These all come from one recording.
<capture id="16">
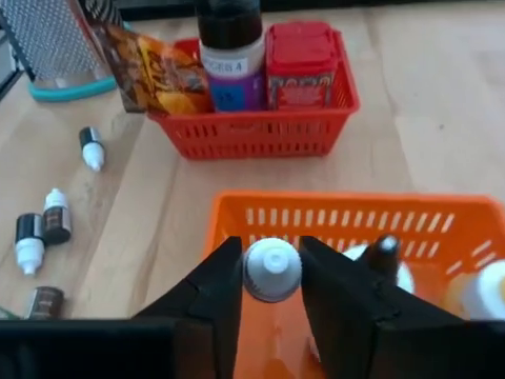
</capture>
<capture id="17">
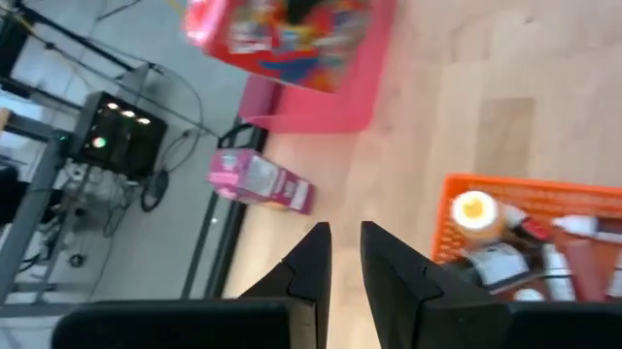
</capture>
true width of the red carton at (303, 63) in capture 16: 5 centimetres
